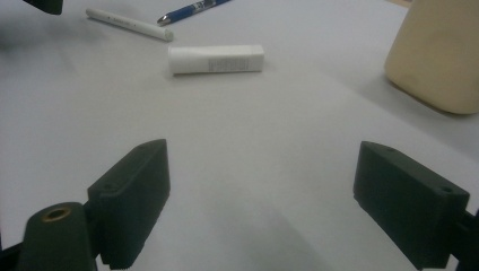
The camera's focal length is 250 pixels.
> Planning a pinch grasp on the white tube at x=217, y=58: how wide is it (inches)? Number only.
0.9
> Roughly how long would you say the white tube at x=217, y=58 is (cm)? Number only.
9.0
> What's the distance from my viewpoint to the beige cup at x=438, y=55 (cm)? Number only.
18.2
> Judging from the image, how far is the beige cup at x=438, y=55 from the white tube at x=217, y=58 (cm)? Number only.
17.7
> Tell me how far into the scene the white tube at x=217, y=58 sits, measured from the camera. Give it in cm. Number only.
23.0
